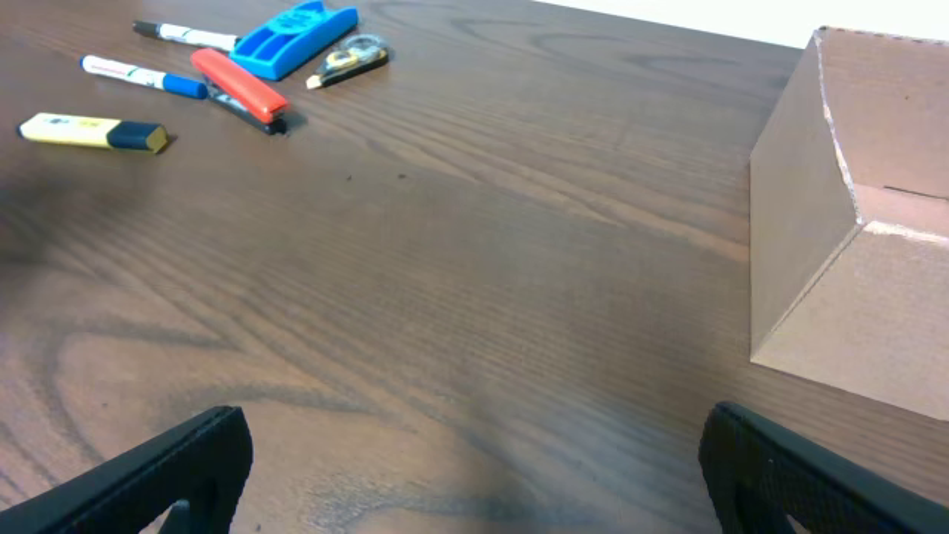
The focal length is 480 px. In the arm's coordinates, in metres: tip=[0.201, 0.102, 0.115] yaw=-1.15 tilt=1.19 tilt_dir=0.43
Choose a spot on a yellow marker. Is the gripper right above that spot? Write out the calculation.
Yellow marker: at (48, 128)
Going straight down, the gripper lands: below the picture
Error right in the picture ~ -0.327 m
Error up in the picture ~ 0.282 m
Picture right, in the arm's axes = (cos(yaw), sin(yaw)) = (cos(-1.15), sin(-1.15)) = (0.408, -0.913)
Picture up, in the arm's axes = (-sin(yaw), cos(yaw)) = (0.913, 0.408)
Move = error right * picture right + error up * picture up = -0.327 * (0.408, -0.913) + 0.282 * (0.913, 0.408) = (0.124, 0.414) m
Goal = tip + move = (0.201, 0.102) + (0.124, 0.414) = (0.325, 0.516) m
Length of the move = sqrt(0.124**2 + 0.414**2) = 0.432 m
Lined up (within 0.02 m)? 0.432 >= 0.02, so no
